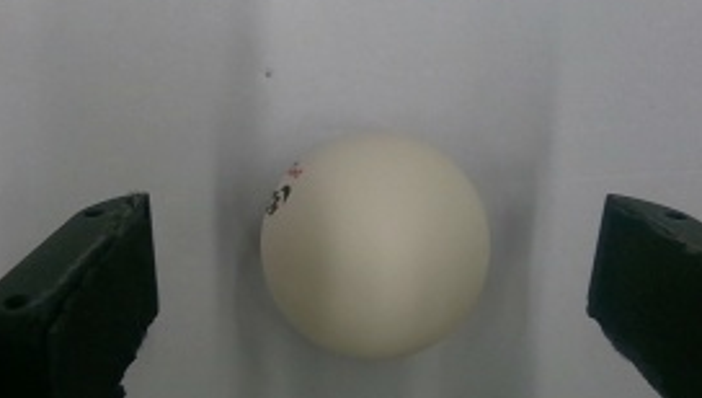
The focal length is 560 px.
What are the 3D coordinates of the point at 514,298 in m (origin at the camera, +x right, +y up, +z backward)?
(0.037, -0.023, -0.129)

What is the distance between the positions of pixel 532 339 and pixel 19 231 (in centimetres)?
12.1

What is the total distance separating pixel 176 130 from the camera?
0.400 ft

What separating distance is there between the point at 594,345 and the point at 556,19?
7.3cm

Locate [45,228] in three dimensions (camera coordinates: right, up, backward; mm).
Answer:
(-71, -7, -126)

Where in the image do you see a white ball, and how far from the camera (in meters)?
[372,244], 0.089 meters

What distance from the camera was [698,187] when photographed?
125mm

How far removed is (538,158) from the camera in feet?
0.41

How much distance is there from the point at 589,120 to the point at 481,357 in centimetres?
5.9

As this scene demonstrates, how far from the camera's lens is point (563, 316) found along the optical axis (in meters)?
0.13

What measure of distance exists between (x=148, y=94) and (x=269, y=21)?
0.03 m

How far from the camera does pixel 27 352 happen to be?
0.06 metres

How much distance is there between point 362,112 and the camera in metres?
0.12

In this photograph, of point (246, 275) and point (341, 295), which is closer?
point (341, 295)

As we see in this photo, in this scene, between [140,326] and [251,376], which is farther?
[251,376]

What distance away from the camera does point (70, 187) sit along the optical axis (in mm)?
124

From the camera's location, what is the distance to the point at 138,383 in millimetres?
132
